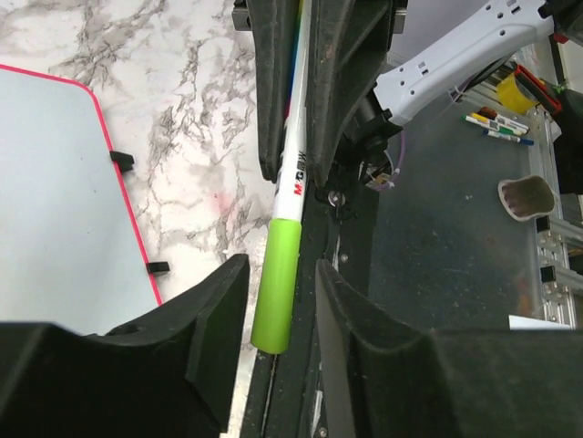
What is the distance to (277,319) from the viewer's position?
0.114 meters

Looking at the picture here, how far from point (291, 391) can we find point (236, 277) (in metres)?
0.403

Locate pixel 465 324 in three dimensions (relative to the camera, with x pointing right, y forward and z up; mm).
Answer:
(290, 597, -170)

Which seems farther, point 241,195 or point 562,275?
point 562,275

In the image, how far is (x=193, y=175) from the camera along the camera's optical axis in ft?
1.682

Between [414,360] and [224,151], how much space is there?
533 millimetres

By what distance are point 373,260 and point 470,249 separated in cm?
21.6

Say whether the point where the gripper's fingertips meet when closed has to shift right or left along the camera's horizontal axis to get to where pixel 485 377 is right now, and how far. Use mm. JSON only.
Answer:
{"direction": "right", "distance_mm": 23}

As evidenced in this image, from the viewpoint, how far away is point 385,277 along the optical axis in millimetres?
570

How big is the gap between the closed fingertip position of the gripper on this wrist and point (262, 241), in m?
0.371

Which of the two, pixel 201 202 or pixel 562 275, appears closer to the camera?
pixel 201 202

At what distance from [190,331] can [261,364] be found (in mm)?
421

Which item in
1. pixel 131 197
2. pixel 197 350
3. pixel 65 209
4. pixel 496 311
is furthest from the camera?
pixel 496 311

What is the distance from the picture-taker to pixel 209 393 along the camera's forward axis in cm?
8.6

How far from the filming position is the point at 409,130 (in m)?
0.698

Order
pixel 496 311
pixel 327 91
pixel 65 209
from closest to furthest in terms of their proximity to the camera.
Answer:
pixel 327 91
pixel 65 209
pixel 496 311

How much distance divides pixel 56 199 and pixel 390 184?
49.3 cm

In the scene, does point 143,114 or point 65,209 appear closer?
point 65,209

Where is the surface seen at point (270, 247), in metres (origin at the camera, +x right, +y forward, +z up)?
(-0.008, 0.117, -0.008)

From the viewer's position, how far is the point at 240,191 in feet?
1.743

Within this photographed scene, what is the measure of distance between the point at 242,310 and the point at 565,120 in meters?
1.123

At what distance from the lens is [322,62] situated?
4.30 inches

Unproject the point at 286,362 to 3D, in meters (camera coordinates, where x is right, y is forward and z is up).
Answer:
(-0.010, 0.475, -0.185)

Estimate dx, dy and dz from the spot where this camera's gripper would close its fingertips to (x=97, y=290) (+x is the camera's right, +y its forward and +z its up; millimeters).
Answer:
(-200, 222, -52)

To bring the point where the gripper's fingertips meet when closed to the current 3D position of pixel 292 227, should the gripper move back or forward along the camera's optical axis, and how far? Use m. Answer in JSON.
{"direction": "back", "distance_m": 0.032}

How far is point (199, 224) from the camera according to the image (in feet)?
1.616

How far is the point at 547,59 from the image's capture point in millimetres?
2626
